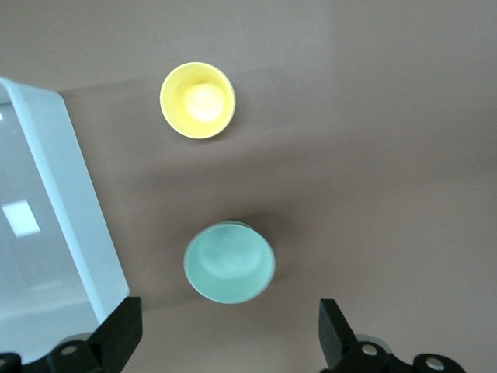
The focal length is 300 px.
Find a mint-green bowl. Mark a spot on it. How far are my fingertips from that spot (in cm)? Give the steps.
Where the fingertips would meet: at (232, 303), depth ≈ 16.4 cm
Mint-green bowl: at (230, 263), depth ≈ 45.4 cm
Ahead = object depth − fingertip depth = 45.4 − 16.4 = 29.0 cm
Right of the fingertips ≈ -2.1 cm
Down from the fingertips ≈ 4.9 cm
Straight-line distance = √(ahead² + right² + down²) = √(29.0² + (-2.1)² + 4.9²) = 29.5 cm
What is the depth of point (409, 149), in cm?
41.9
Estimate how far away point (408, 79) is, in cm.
39.4
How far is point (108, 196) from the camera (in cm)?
41.7
